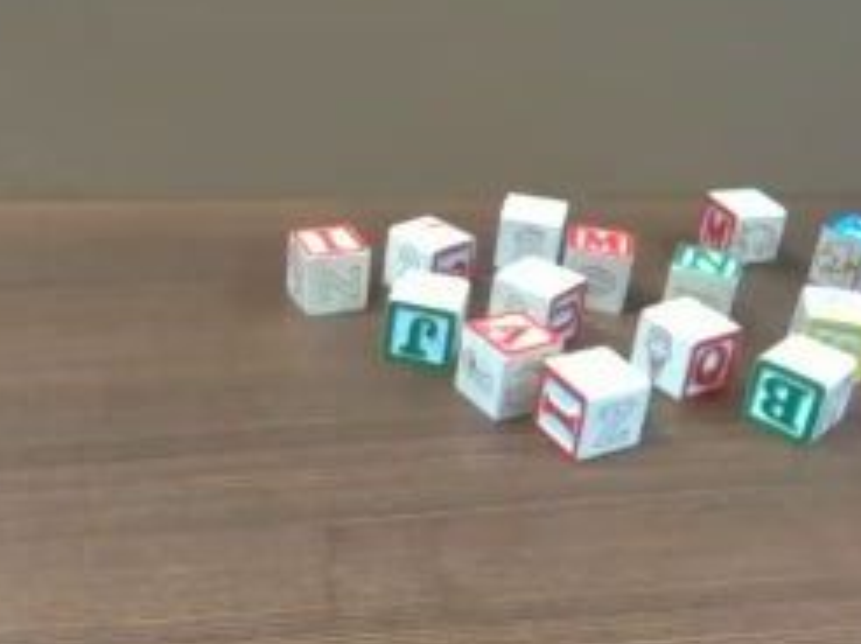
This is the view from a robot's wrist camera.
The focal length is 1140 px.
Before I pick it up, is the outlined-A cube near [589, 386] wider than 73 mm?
no
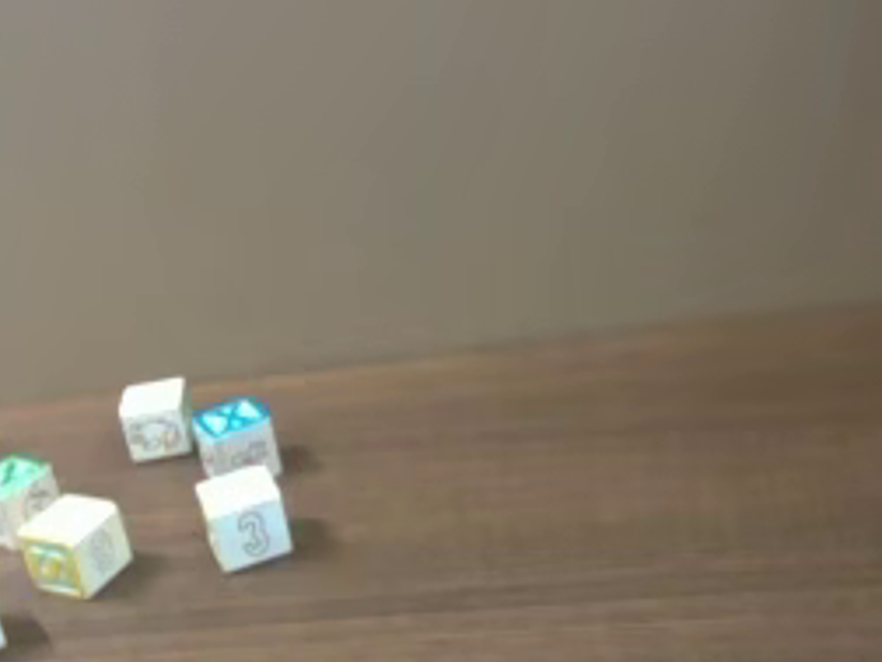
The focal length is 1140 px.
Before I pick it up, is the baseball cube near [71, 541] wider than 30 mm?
yes
